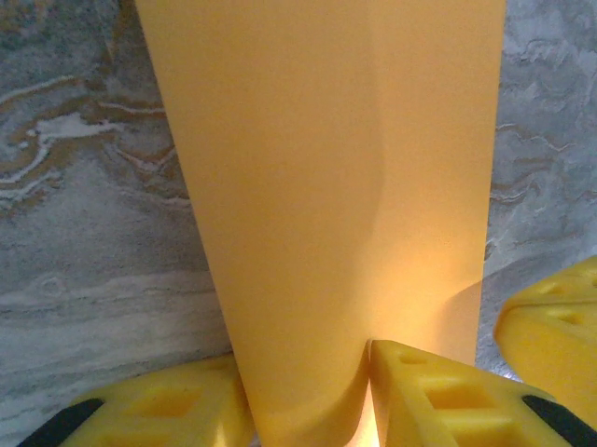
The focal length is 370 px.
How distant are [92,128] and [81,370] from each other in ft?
0.151

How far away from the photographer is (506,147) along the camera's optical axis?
10.9cm

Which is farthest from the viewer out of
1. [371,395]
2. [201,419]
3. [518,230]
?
[518,230]

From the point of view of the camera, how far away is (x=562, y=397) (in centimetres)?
8.6

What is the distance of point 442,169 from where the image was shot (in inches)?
3.71

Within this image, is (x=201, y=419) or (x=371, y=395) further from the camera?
(x=371, y=395)

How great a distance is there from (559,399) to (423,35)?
9.1 cm

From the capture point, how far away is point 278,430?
0.083m

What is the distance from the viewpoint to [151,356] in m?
0.076

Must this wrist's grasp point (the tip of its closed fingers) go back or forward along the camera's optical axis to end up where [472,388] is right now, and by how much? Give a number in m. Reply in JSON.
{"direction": "back", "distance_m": 0.024}

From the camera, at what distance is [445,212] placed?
0.100 metres

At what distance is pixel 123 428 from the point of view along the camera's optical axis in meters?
0.059

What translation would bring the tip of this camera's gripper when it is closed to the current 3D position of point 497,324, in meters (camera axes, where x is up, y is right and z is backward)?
(0.007, 0.053, -0.009)

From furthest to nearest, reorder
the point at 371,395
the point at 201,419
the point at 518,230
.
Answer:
1. the point at 518,230
2. the point at 371,395
3. the point at 201,419

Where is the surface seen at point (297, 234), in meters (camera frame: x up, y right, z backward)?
(-0.002, -0.001, -0.072)

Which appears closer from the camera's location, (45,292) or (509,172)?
(45,292)

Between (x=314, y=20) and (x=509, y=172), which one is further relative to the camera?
(x=509, y=172)

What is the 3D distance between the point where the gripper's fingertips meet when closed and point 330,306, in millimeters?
21

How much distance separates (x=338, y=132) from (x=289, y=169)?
13mm

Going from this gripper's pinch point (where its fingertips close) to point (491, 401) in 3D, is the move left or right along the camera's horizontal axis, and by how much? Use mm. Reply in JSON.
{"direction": "right", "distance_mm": 31}

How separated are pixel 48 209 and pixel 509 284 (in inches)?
5.69

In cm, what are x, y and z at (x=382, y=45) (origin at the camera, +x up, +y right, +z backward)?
(3.6, 1.6, -7.3)

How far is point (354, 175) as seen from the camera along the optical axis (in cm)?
7.8

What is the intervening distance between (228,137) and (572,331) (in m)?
0.087

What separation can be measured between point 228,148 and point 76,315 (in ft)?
0.135

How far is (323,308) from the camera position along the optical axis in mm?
79

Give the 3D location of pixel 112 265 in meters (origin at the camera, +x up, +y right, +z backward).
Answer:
(-0.008, -0.035, -0.066)
